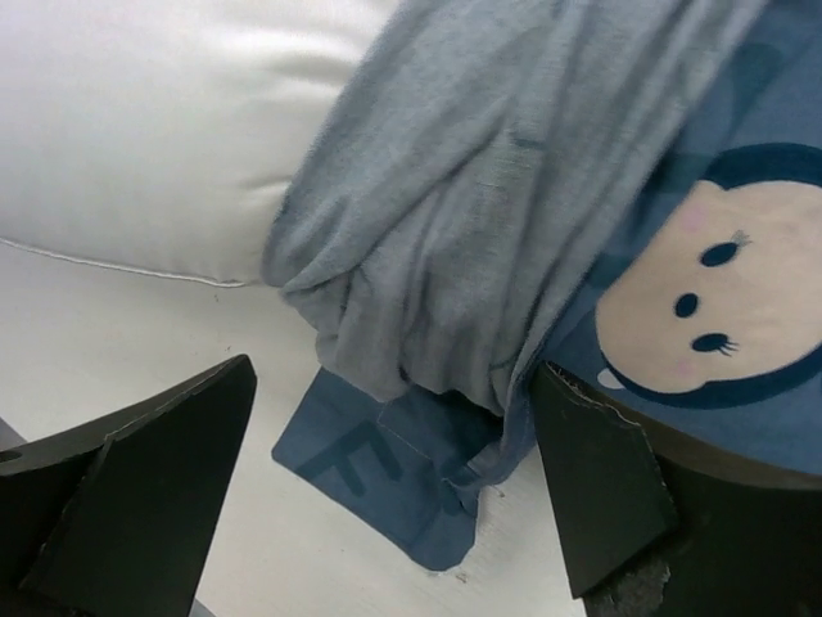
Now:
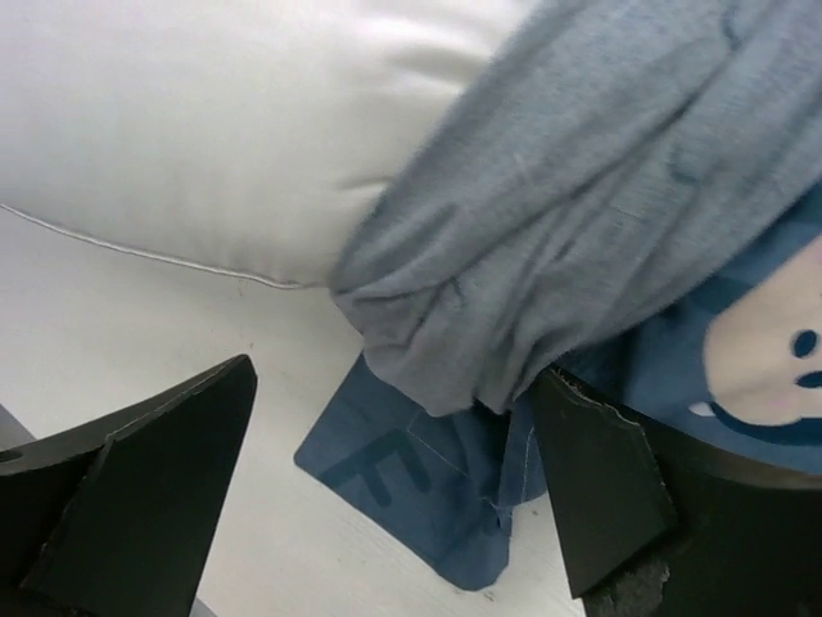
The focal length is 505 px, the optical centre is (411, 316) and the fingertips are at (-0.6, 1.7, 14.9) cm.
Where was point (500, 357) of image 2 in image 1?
[419, 338]
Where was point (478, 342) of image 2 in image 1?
[390, 325]
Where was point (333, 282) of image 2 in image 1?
[266, 278]
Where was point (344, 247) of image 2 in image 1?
[265, 244]
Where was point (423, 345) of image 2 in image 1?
[347, 332]
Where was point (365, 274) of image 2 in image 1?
[288, 269]
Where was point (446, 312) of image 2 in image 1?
[358, 299]
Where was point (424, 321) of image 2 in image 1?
[346, 310]
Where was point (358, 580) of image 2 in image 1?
[337, 568]
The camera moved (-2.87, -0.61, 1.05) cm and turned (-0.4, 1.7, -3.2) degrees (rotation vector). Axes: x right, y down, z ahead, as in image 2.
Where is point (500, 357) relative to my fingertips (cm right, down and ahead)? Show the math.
Same point in image 1: (419, 338)
Lens distortion: small
Without the rotation = (419, 338) rotated by (0.4, -1.7, 3.2) degrees = (403, 334)
Shift in x = 403 - 500 = -97 px
Pixels from centre = 403 - 411 = -8 px
Depth = (focal length * move right - pixels from centre * move ahead) / shift = (505 * (-2.87) - (-8) * 1.05) / (-97) = (-1449.35 - (-8.4)) / (-97) = -1440.95 / (-97) = 14.9 cm
Right of the camera = (x - centre x) * depth / focal length = (500 - 411) * 14.9 / 505 = 2.6 cm
Down from the camera = (y - centre y) * depth / focal length = (357 - 316) * 14.9 / 505 = 1.2 cm
From the fingertips = (right, down, depth) - fingertips = (2.6, 1.2, 14.9) - (-0.6, 1.7, 14.9) = (3.2, -0.5, 0.0) cm
Would closing now pinch that exact spot? maybe
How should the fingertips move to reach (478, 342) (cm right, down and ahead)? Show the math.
Same point in image 1: (390, 325)
Lens distortion: small
Without the rotation = (390, 325) rotated by (0.4, -1.7, 3.2) degrees = (375, 320)
Shift in x = 375 - 478 = -103 px
Pixels from centre = 375 - 411 = -36 px
Depth = (focal length * move right - pixels from centre * move ahead) / shift = (505 * (-2.87) - (-36) * 1.05) / (-103) = (-1449.35 - (-37.8)) / (-103) = -1411.55 / (-103) = 13.7 cm
Right of the camera = (x - centre x) * depth / focal length = (478 - 411) * 13.7 / 505 = 1.8 cm
Down from the camera = (y - centre y) * depth / focal length = (342 - 316) * 13.7 / 505 = 0.7 cm
From the fingertips = (right, down, depth) - fingertips = (1.8, 0.7, 13.7) - (-0.6, 1.7, 14.9) = (2.4, -1.0, -1.2) cm
Would closing now pinch that exact spot? maybe
